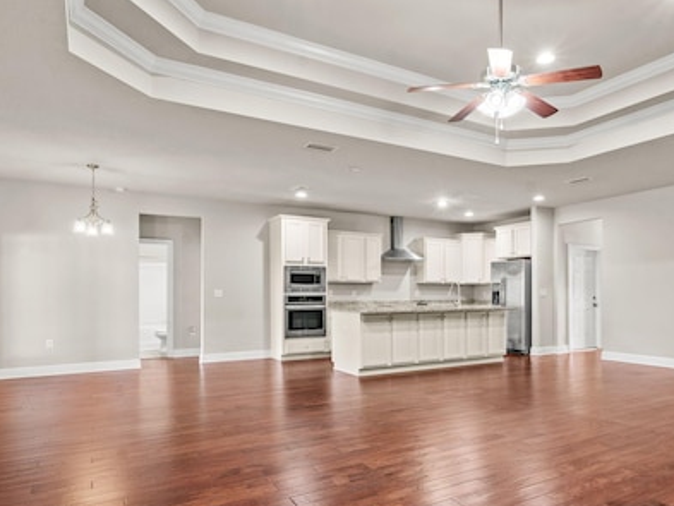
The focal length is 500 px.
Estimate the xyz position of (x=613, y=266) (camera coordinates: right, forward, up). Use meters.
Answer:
(4.53, 7.64, -0.22)

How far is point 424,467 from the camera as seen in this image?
303 centimetres

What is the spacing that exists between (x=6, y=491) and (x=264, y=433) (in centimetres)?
164

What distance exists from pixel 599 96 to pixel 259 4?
3.26 meters

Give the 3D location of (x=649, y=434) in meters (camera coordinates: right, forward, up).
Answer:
(2.43, 3.48, -1.41)

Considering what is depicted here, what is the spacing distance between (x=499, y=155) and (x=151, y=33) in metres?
3.78

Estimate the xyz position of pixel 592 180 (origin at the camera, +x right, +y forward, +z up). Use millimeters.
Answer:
(3528, 6550, 993)

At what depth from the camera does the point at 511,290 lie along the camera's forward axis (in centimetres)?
895

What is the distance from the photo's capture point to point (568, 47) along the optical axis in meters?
3.93

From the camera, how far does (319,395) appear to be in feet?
17.8

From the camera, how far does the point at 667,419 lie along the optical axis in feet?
12.8

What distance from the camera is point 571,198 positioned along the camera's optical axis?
7.82 meters

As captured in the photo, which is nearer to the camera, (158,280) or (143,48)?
(143,48)

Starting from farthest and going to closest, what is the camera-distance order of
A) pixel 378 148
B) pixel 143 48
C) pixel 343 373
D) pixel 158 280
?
pixel 158 280
pixel 343 373
pixel 378 148
pixel 143 48

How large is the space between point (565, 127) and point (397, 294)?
548cm

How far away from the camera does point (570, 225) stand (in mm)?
8947

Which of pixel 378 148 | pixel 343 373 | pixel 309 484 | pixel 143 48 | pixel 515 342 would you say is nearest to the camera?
pixel 309 484

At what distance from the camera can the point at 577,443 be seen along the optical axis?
3.36 meters

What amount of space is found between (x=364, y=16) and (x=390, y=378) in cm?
430

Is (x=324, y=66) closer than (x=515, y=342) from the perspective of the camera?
Yes

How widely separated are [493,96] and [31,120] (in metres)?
4.06

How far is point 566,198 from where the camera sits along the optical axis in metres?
7.82

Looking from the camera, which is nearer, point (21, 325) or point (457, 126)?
point (457, 126)
